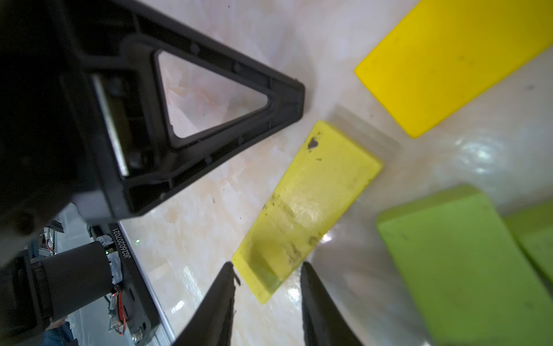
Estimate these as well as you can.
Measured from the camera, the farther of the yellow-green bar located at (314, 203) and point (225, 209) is point (225, 209).
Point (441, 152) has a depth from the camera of sixty-eight millimetres.
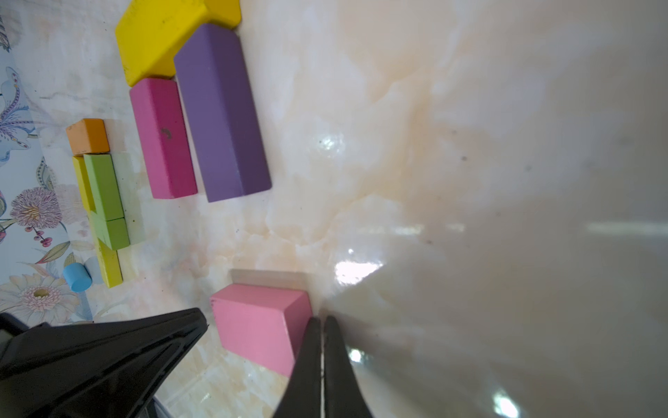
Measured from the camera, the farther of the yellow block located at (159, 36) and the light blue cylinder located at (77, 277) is the light blue cylinder.
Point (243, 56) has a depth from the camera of ninety-six millimetres.
